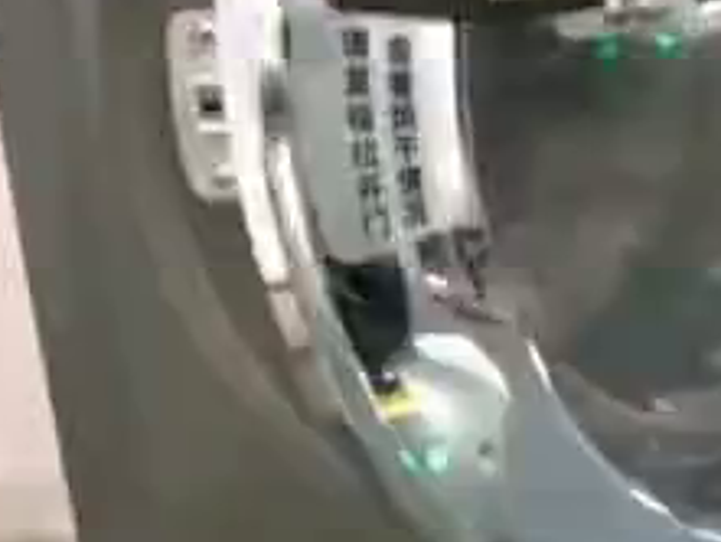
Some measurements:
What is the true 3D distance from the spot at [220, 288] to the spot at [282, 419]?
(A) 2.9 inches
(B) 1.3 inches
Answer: (A)
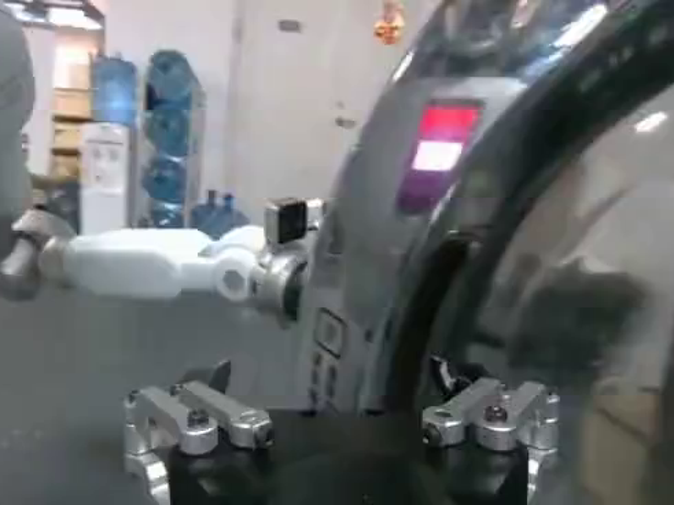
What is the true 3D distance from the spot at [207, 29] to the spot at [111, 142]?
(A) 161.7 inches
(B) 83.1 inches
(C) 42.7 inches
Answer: (C)
